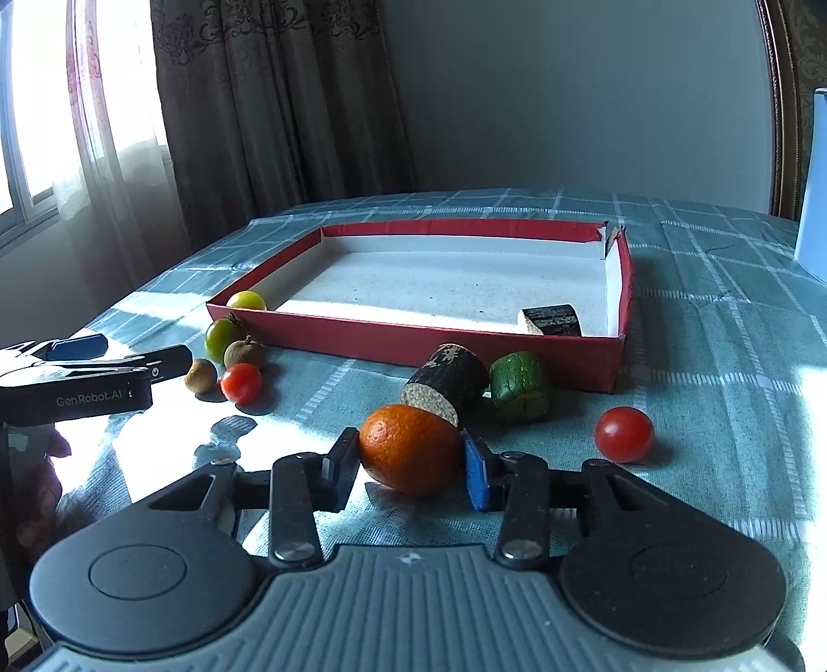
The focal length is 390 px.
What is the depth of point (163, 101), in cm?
66.1
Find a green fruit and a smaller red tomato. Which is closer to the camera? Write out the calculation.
Green fruit: at (518, 381), depth ~ 17.4 cm
Smaller red tomato: at (624, 430), depth ~ 14.4 cm
Compare the depths: 14.4 < 17.4
Closer to the camera: smaller red tomato
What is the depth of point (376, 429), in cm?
12.8
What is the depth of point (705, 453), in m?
0.14
